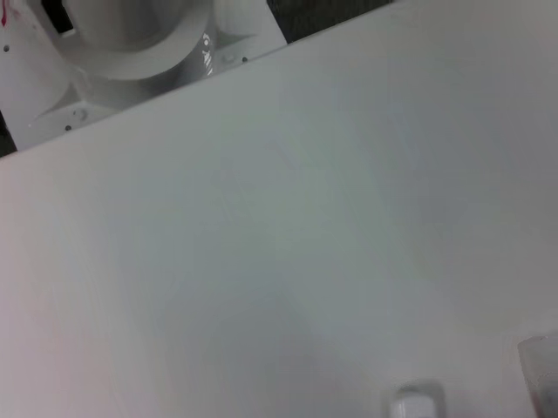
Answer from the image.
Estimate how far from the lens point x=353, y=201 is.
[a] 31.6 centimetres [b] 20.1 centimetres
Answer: b
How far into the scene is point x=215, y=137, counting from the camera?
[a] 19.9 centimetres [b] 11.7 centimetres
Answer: a
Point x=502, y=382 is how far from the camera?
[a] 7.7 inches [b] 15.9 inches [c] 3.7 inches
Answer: a
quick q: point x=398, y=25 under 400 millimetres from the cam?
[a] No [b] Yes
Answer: b
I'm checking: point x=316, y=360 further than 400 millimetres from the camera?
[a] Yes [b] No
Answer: b
